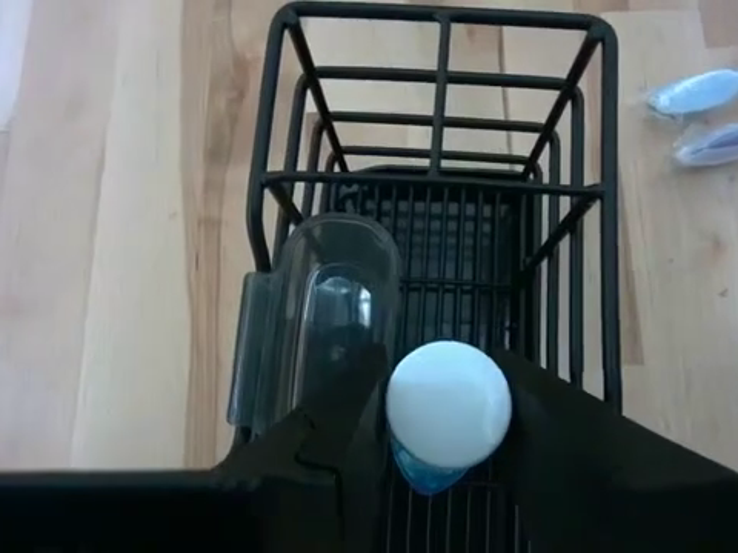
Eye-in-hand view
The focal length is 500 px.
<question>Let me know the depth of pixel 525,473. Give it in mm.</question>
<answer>~85 mm</answer>
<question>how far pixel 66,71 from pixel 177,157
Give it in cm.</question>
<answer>~8.0 cm</answer>
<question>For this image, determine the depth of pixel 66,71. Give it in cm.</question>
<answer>~25.4 cm</answer>
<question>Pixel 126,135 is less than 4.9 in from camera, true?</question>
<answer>Nope</answer>
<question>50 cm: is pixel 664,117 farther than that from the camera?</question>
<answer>Nope</answer>
